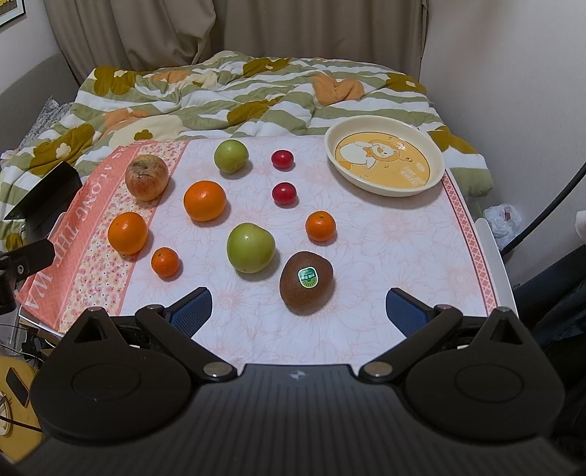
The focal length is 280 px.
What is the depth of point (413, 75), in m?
1.255
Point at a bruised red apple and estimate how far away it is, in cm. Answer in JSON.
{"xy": [147, 172], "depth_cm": 35.2}
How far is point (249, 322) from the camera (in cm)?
28.2
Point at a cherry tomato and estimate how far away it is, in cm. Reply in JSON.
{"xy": [284, 192], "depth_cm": 36.8}
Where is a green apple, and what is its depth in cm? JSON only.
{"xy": [251, 245], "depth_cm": 28.7}
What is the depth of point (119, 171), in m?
0.439
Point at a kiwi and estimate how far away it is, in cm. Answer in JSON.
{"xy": [306, 285], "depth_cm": 26.8}
